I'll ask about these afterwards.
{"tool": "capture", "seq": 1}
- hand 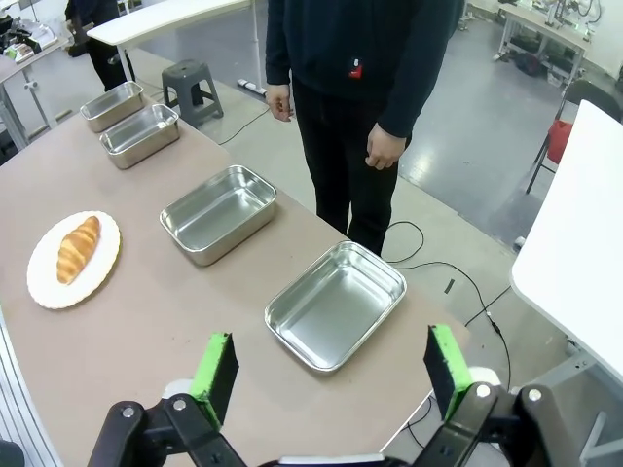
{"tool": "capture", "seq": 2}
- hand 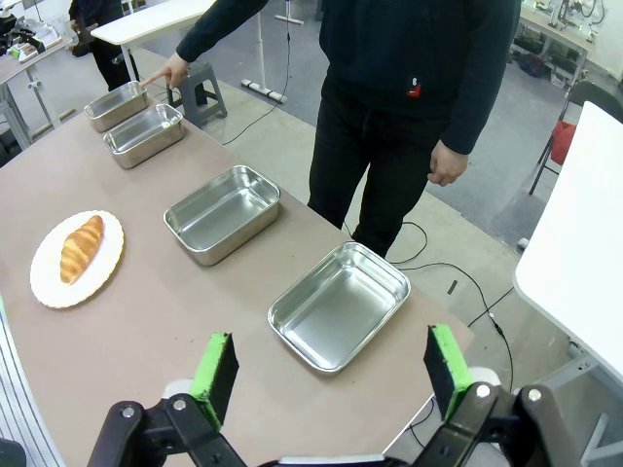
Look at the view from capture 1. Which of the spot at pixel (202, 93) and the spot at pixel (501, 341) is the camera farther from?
The spot at pixel (202, 93) is further.
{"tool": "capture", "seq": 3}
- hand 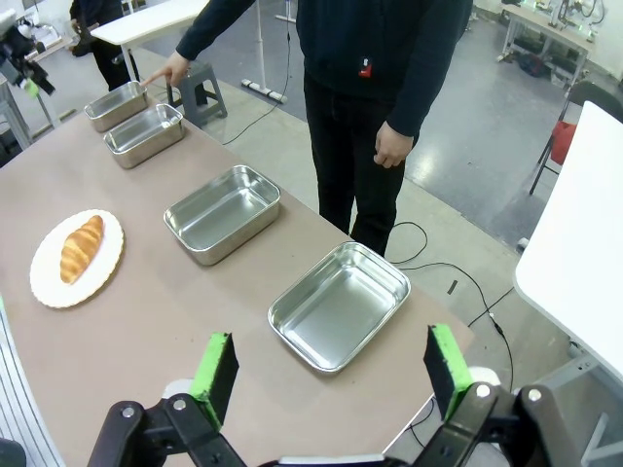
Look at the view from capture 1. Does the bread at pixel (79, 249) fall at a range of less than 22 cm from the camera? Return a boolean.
false
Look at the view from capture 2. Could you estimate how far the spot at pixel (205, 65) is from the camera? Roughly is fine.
Roughly 204 cm.
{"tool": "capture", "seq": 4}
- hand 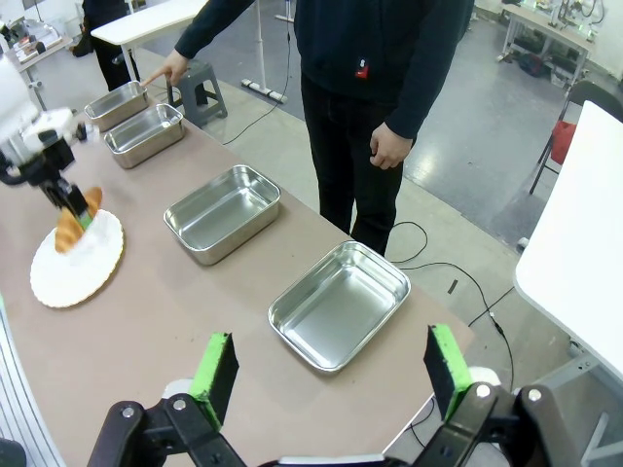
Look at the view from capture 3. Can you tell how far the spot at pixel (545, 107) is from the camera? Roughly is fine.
Somewhere near 257 cm.
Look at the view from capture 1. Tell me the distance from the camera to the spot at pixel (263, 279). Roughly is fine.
Roughly 55 cm from the viewpoint.
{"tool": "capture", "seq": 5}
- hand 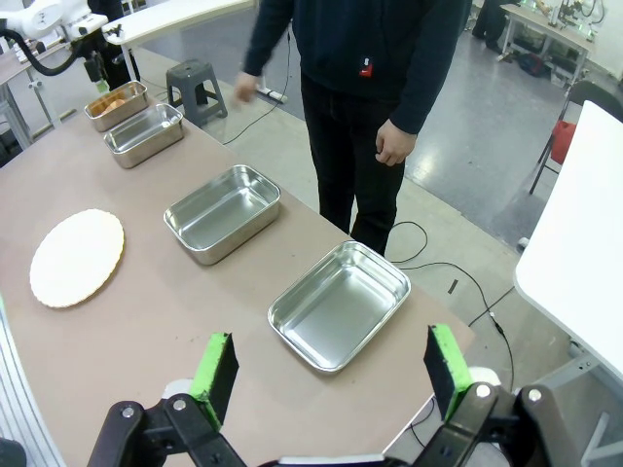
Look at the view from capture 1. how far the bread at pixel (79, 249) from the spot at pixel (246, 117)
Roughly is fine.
208 cm
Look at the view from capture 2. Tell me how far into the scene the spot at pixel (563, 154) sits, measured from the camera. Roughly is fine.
157 cm.
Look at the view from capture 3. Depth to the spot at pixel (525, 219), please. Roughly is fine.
Somewhere near 176 cm.
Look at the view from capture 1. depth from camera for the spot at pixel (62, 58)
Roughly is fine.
The spot at pixel (62, 58) sits about 329 cm away.
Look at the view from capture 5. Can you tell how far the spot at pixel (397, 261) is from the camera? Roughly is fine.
160 cm.
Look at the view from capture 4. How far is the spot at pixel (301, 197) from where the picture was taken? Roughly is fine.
It's 191 cm away.
